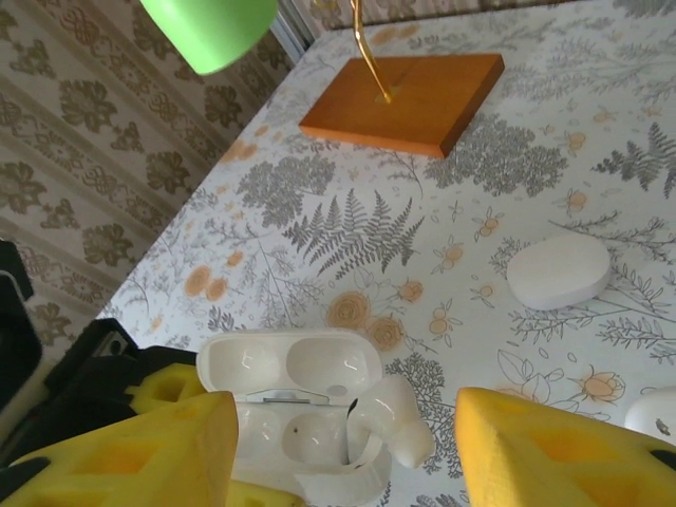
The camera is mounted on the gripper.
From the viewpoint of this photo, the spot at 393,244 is 36.0 cm away.
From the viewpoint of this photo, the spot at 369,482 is 11.2 cm away.
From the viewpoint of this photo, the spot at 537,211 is 30.8 cm away.
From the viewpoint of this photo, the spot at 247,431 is 12.2 cm away.
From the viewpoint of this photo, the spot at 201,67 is 31.3 cm away.
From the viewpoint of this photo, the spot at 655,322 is 23.3 cm away.
